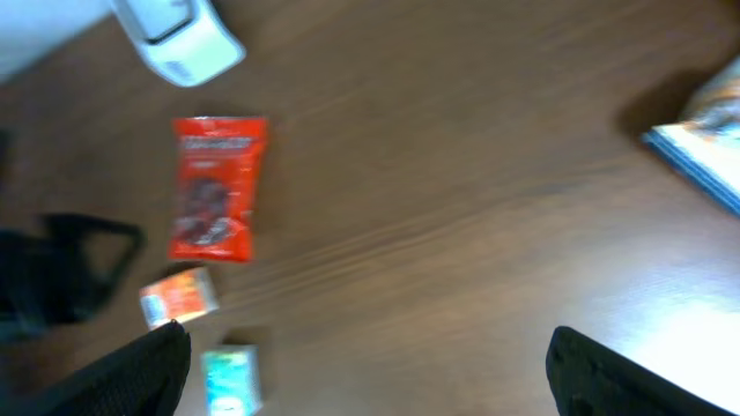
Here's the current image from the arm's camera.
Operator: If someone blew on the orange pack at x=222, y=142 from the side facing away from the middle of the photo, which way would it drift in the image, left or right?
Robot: Right
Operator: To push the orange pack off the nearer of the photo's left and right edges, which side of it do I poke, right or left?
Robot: Right
